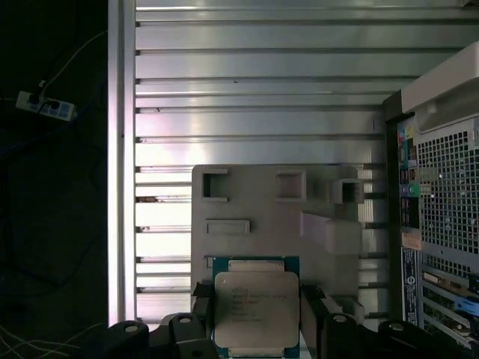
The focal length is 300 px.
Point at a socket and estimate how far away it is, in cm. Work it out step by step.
Pixel: (63, 112)
Edge pixels: (17, 98), (74, 113)
Size in the image = √((74 − 17)² + (113 − 98)²) = 59 px
Physical size ≈ 24.0 cm
Depth = focal length × physical size / size in the image = 300 × 24.0 / 59 = 122.0 cm
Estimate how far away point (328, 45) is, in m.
0.40
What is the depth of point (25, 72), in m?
1.22
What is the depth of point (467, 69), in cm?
24.6
